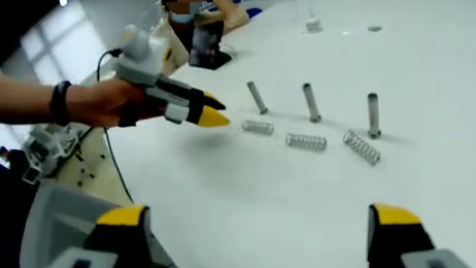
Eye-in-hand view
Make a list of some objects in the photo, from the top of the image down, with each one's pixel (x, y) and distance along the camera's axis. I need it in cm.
- metal pin: [315, 116], 28.6 cm
- metal spring: [265, 128], 31.3 cm
- metal pin: [374, 132], 22.5 cm
- metal spring: [317, 143], 25.1 cm
- metal spring: [361, 146], 21.8 cm

